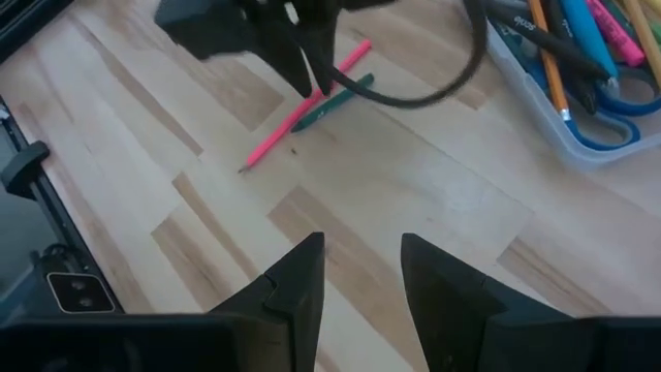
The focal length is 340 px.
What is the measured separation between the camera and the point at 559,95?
0.236 m

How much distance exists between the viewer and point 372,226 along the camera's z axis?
0.256 meters

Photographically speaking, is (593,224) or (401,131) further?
(401,131)

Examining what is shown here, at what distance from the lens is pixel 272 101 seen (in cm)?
32.3

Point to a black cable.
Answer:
(454,83)

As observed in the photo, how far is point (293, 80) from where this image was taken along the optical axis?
26.9cm

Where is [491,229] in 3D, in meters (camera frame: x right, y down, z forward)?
(0.112, 0.029, 0.234)

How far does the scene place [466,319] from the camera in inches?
2.56

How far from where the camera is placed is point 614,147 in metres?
0.223

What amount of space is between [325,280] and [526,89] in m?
0.196

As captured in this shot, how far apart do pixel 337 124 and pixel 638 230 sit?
225 millimetres

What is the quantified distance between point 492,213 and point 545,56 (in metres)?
0.129

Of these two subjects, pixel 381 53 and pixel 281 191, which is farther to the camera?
pixel 381 53

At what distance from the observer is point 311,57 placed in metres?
0.240

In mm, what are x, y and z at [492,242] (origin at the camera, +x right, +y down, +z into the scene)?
(111, 38, 231)

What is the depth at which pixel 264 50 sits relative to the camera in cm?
23.6

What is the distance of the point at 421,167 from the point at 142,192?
26.2 cm

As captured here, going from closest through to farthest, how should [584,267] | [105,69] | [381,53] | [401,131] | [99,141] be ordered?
1. [584,267]
2. [401,131]
3. [381,53]
4. [99,141]
5. [105,69]
